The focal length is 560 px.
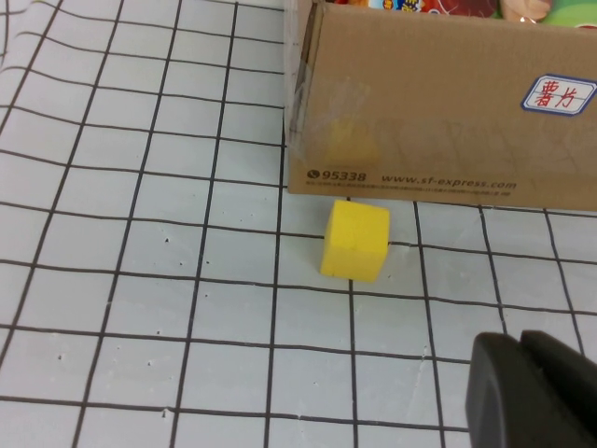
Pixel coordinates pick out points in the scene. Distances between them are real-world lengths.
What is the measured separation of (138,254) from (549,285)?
0.898ft

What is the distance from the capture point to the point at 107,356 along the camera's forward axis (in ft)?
1.05

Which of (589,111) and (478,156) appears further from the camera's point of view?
(478,156)

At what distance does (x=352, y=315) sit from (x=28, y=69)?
313mm

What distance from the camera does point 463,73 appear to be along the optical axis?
11.83 inches

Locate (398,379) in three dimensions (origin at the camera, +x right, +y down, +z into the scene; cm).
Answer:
(6.1, 8.7, 33.2)

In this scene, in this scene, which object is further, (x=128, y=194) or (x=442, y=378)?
(x=128, y=194)

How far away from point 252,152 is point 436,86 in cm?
15.9

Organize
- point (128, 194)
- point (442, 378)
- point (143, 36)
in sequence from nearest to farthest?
point (442, 378) < point (128, 194) < point (143, 36)

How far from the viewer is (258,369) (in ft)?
1.07

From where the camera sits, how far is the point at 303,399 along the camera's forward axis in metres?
0.32

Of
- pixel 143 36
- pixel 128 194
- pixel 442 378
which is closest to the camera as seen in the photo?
pixel 442 378

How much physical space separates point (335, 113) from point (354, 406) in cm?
16.8

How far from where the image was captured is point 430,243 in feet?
1.29

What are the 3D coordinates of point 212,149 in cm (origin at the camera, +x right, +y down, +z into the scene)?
(-6.1, -6.1, 42.0)

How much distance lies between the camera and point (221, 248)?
37.0cm

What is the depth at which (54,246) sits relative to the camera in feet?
1.17

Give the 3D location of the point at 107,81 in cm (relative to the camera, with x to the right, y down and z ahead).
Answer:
(-14.8, -11.8, 44.9)

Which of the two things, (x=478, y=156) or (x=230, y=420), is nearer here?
(x=230, y=420)

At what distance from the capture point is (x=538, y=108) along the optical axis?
32.6cm

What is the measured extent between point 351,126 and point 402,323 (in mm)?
126

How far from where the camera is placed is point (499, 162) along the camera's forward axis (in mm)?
370

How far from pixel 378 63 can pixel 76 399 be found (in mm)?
240
